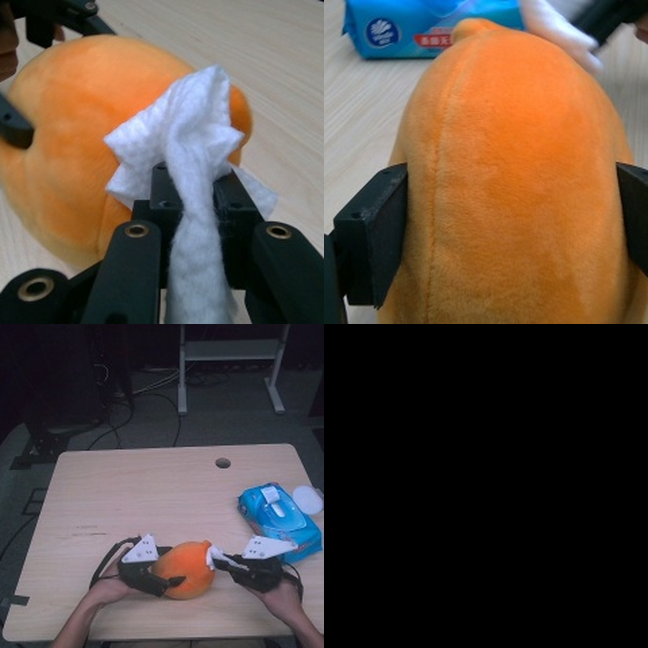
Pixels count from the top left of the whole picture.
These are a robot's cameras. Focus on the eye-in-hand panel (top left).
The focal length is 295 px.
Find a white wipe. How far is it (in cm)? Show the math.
Position in the image: (188, 153)
Edge pixels: (155, 102), (229, 288)
Span in pixels = sqrt((229 - 155)^2 + (288 - 102)^2) = 200 px
Physical span ≈ 6.0 cm
Distance from the camera = focal length * physical span / span in pixels = 295 * 6.0 / 200 = 8.8 cm
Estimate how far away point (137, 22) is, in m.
0.44
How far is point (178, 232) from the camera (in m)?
0.08
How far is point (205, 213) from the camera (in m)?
0.08
